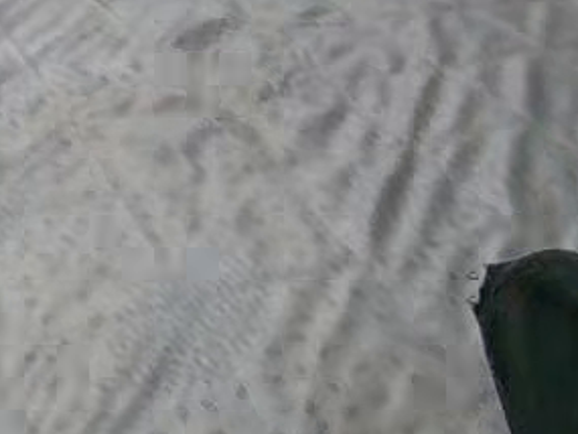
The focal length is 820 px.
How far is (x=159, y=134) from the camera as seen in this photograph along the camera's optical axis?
20.33 inches

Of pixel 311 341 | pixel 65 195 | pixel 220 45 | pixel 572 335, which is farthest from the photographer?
pixel 220 45

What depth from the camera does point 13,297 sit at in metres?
0.375

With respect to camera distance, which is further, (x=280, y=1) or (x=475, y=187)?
(x=280, y=1)

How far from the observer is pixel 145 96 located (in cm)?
55.7

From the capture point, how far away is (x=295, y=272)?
41.4 cm

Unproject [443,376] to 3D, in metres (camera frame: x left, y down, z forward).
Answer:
(-0.064, 0.068, 0.365)

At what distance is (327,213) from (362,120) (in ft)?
0.377

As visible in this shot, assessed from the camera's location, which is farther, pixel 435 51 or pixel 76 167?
pixel 435 51

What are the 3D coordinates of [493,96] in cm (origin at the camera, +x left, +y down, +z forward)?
(-13.8, -8.3, 60.3)

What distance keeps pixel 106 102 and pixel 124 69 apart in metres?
0.050

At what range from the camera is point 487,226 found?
1.535 ft

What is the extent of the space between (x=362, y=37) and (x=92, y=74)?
0.717 feet

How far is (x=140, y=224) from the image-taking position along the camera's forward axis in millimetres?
436

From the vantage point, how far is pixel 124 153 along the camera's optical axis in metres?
0.494

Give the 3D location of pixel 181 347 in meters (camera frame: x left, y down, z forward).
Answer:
(0.048, 0.058, 0.361)

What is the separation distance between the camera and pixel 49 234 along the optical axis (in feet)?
1.375

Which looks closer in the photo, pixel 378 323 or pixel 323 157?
pixel 378 323

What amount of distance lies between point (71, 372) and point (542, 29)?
0.518 meters

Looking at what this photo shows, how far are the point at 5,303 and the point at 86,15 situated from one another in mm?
366

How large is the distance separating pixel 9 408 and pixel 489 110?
387mm

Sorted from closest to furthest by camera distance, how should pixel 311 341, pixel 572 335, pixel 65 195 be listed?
pixel 572 335, pixel 311 341, pixel 65 195

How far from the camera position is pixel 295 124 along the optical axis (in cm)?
54.2
